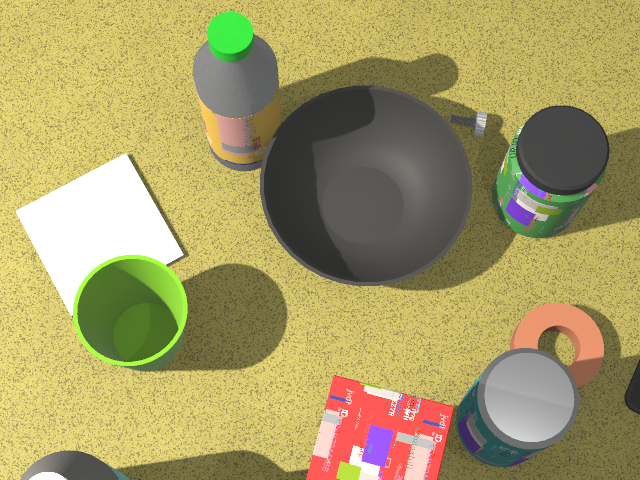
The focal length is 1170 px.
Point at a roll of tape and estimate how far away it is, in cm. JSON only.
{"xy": [569, 326], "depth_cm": 87.5}
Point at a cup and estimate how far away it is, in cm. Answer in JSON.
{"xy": [131, 313], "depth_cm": 89.0}
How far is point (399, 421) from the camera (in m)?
0.658
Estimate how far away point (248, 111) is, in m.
0.816
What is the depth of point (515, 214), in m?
0.879
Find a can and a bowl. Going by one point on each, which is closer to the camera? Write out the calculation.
Can: at (517, 407), depth ≈ 75.4 cm
Bowl: at (366, 185), depth ≈ 92.1 cm
Compare the depths: 75.4 < 92.1
Answer: can
